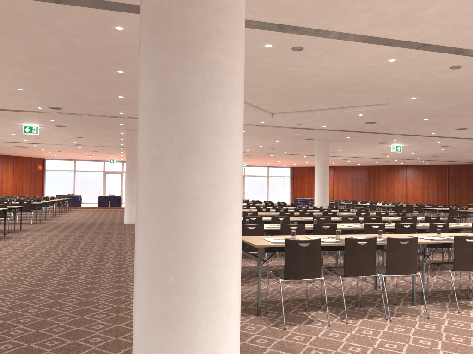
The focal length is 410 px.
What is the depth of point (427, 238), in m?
5.805
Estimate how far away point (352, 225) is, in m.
7.741
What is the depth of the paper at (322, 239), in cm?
538.0
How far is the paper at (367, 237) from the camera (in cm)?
556.0
